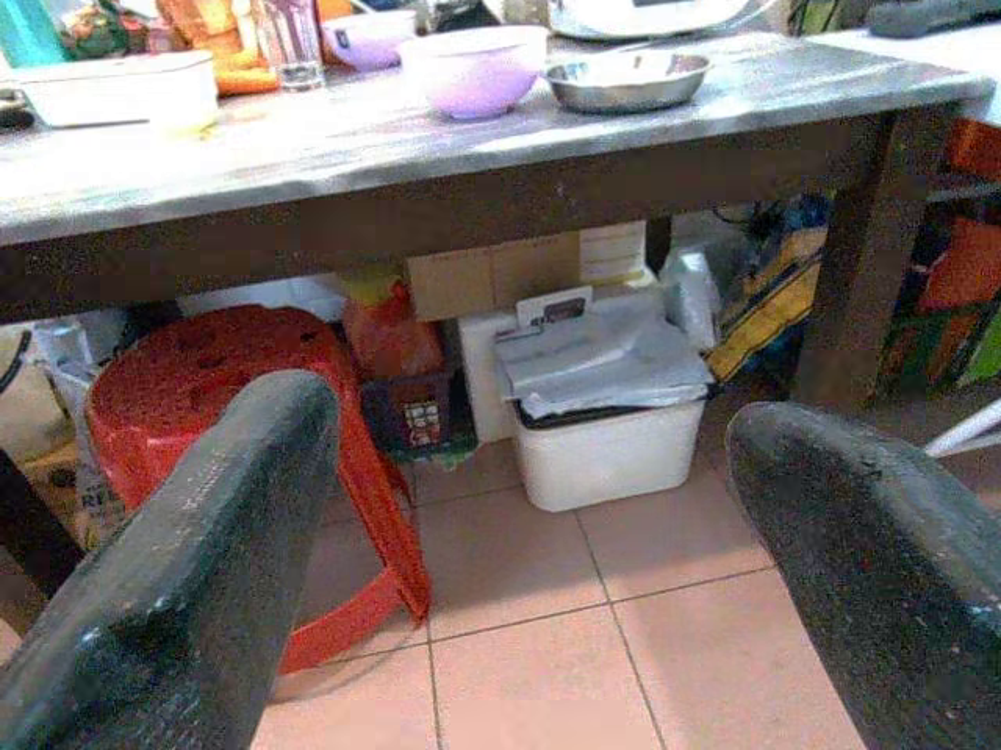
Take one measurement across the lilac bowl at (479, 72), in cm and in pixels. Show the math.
Real span ≈ 11.8 cm
Edge pixels: (413, 82), (543, 64)
Span in pixels = sqrt((543 - 413)^2 + (82 - 64)^2) = 131 px
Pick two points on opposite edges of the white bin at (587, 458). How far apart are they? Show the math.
Real span ≈ 30.0 cm
Edge pixels: (520, 464), (693, 449)
Span in pixels = sqrt((693 - 520)^2 + (464 - 449)^2) = 174 px
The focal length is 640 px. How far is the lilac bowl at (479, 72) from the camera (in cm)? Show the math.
Depth = focal length * real span / span in pixels = 640 * 11.8 / 131 = 57.6 cm
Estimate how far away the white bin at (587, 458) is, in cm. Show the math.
Depth = focal length * real span / span in pixels = 640 * 30.0 / 174 = 110.3 cm
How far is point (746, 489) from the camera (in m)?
0.10
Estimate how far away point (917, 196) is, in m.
0.65
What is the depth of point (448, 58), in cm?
54.3
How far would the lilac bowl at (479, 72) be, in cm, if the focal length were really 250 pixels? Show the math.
Depth = focal length * real span / span in pixels = 250 * 11.8 / 131 = 22.5 cm
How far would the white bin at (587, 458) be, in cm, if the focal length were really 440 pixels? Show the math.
Depth = focal length * real span / span in pixels = 440 * 30.0 / 174 = 75.9 cm
